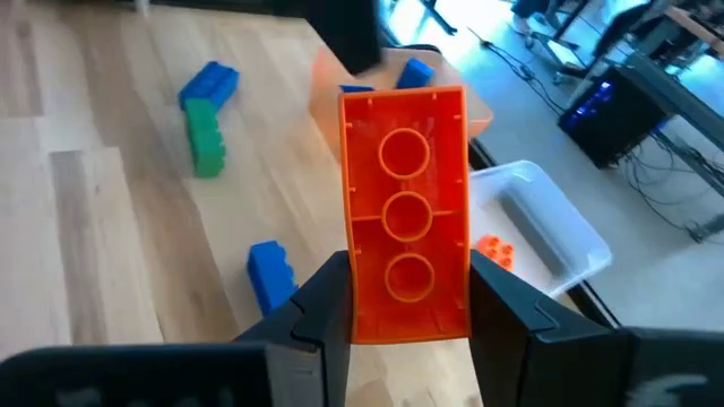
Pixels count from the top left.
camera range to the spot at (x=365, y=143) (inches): 4
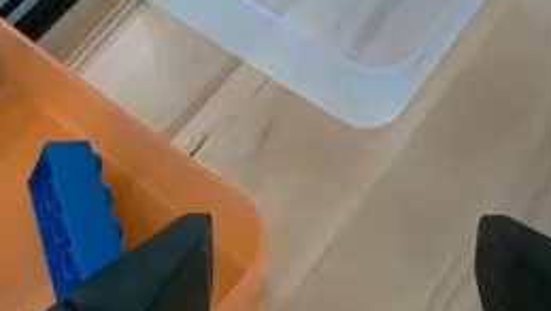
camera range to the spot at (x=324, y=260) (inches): 12
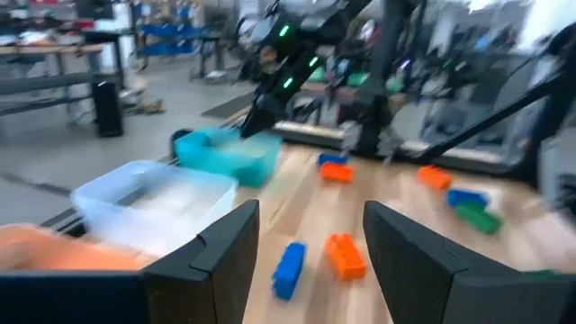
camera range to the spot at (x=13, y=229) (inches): 12
